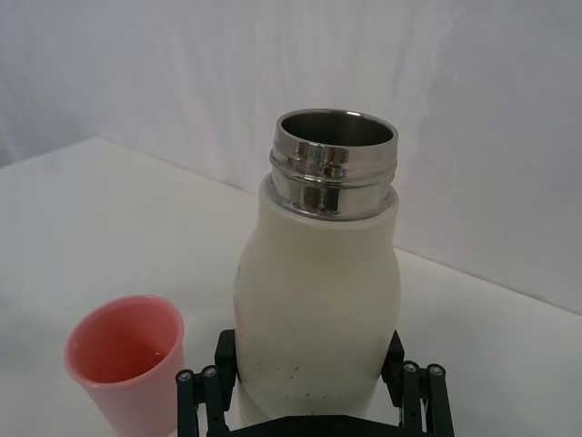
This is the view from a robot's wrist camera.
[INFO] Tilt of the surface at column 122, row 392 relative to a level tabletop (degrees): 85
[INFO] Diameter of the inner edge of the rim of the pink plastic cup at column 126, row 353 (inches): 2.4
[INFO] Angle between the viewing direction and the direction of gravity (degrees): 57
